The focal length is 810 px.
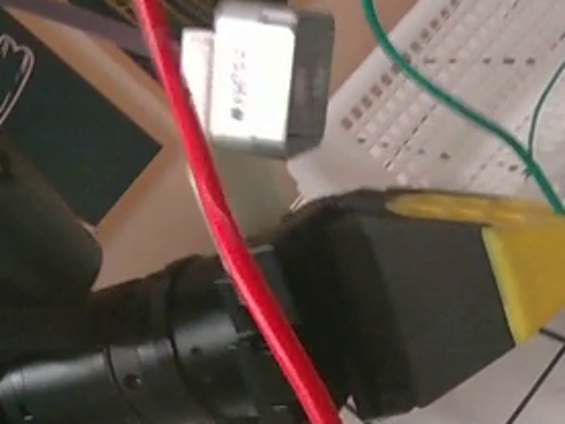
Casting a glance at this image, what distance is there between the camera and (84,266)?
26.0 cm

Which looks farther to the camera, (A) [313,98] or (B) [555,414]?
(B) [555,414]

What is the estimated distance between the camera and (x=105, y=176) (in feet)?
2.620

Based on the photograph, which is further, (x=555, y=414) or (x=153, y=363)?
(x=555, y=414)

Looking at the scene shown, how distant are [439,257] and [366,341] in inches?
1.39

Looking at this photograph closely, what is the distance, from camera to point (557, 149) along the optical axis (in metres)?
0.351

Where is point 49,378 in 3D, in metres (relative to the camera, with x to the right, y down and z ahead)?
(-0.076, 0.055, 0.270)

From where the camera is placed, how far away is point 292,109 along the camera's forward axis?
23.0cm

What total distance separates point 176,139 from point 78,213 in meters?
0.118

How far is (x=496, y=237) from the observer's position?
0.214m

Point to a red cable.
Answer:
(253, 282)

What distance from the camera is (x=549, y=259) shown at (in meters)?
0.219

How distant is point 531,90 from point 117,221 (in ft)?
1.369

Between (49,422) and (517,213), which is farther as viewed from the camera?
(49,422)

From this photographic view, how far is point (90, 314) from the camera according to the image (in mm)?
267

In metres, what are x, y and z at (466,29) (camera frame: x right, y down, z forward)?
(0.134, -0.132, 0.589)

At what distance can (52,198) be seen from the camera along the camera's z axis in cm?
25.6

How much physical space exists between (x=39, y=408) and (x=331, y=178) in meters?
0.318
